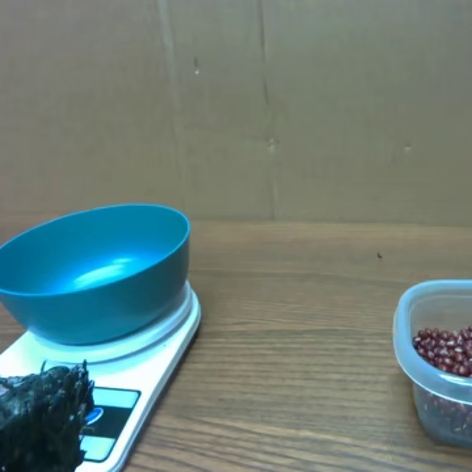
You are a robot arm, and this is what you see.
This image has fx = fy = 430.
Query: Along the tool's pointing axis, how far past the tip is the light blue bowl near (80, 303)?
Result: Approximately 18.1 cm.
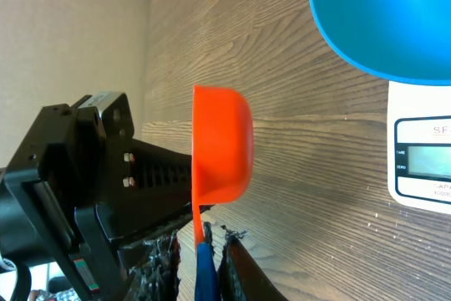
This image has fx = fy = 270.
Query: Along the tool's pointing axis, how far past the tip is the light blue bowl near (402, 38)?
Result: Approximately 10.6 cm.
